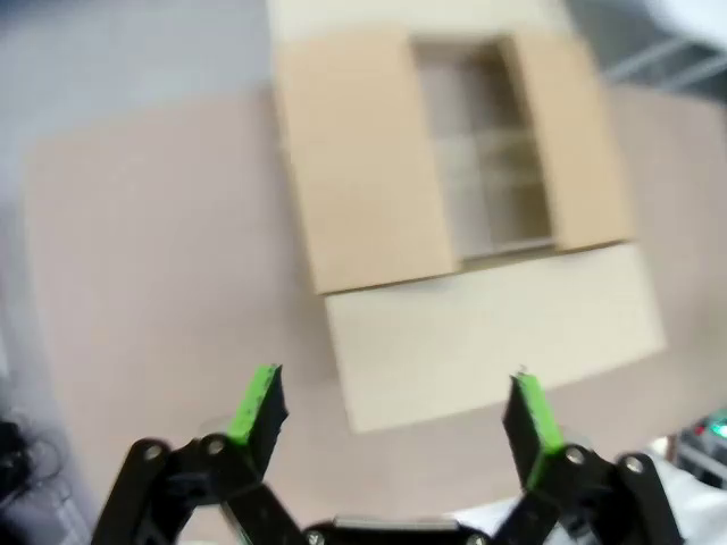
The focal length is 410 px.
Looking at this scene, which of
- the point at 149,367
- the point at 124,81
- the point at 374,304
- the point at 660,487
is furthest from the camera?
the point at 124,81

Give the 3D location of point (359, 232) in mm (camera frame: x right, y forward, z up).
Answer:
(-4, 363, 41)

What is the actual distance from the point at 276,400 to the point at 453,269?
0.891 feet

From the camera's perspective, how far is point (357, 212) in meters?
0.362

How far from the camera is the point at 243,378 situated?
46.9cm

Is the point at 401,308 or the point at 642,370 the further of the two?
the point at 642,370

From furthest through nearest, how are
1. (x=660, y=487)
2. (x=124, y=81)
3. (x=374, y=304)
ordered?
(x=124, y=81), (x=374, y=304), (x=660, y=487)

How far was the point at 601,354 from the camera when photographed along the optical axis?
0.388m

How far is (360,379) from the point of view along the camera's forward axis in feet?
1.207

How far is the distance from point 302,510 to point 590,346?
0.415 m

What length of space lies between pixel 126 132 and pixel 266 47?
35.97 inches

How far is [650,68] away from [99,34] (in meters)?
2.356

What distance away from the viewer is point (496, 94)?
1.564ft

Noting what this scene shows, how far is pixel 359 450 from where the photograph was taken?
49.2 cm

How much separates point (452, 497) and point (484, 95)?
0.542m

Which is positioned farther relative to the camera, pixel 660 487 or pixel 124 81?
pixel 124 81

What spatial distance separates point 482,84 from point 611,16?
176.2cm

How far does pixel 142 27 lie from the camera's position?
1.090 meters

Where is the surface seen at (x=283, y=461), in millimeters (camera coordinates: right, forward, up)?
(-102, 483, -233)

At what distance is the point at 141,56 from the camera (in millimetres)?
1101

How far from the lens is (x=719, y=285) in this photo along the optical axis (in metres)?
0.543

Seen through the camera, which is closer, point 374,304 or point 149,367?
point 374,304

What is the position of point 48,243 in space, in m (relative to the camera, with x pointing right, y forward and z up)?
(-0.410, 0.425, 0.045)
